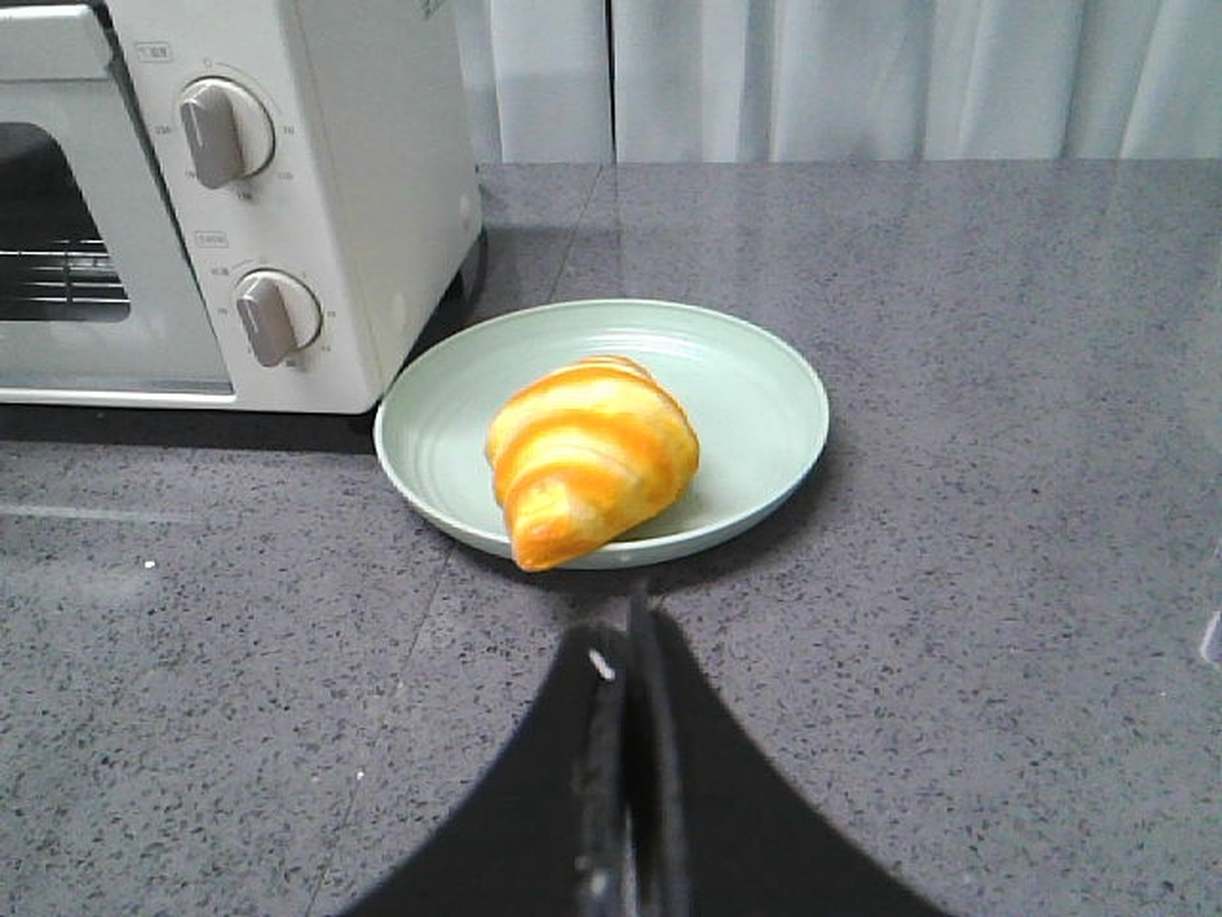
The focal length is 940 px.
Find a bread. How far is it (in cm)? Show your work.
Location: (592, 449)
Edge pixels: (497, 498), (680, 407)
Apparent size = √((680 − 497)² + (498 − 407)²) = 204 px
True size ≈ 7.6 cm
Depth = focal length × true size / apparent size = 940 × 7.6 / 204 = 35.0 cm
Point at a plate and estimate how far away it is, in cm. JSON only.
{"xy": [753, 400], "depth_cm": 44.0}
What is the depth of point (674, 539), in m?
0.333
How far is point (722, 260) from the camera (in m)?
0.591
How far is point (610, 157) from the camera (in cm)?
74.6
